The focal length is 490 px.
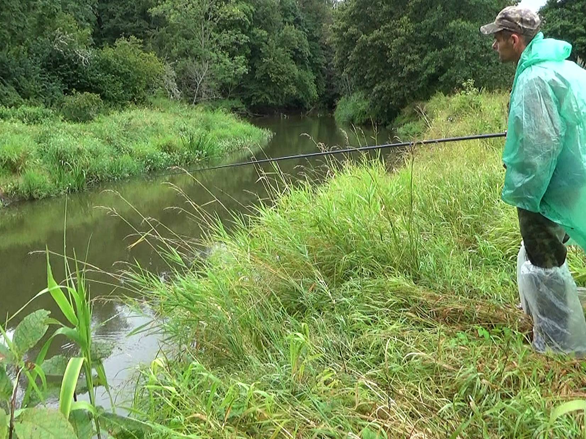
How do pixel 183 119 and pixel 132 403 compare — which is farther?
pixel 183 119

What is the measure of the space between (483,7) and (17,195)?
1631 centimetres

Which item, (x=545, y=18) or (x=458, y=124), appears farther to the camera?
(x=545, y=18)

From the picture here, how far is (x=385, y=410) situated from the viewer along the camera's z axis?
5.82 ft

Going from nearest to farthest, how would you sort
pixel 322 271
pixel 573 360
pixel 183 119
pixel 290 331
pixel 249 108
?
pixel 573 360, pixel 290 331, pixel 322 271, pixel 183 119, pixel 249 108

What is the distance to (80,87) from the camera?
18.3 m

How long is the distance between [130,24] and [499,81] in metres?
21.2

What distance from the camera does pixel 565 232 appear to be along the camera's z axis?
1926 mm

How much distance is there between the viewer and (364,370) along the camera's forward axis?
6.93ft

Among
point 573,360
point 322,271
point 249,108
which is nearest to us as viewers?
point 573,360

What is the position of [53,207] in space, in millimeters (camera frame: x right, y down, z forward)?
(-3949, -194, 8342)

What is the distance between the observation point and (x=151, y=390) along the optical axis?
90.8 inches

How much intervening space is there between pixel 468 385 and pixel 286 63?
31.4 meters

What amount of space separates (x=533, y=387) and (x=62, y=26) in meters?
21.7

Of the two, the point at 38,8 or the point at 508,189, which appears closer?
the point at 508,189

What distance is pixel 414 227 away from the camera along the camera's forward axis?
3040mm

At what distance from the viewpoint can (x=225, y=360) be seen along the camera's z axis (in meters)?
2.58

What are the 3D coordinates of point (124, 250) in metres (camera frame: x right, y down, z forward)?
(-1.98, 0.36, 5.89)

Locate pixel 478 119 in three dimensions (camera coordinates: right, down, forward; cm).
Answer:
(304, -164, 794)

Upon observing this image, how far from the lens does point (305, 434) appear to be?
1.77m

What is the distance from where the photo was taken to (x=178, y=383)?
2324 millimetres

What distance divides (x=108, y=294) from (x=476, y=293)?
10.4ft

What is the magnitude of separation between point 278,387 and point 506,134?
157 centimetres
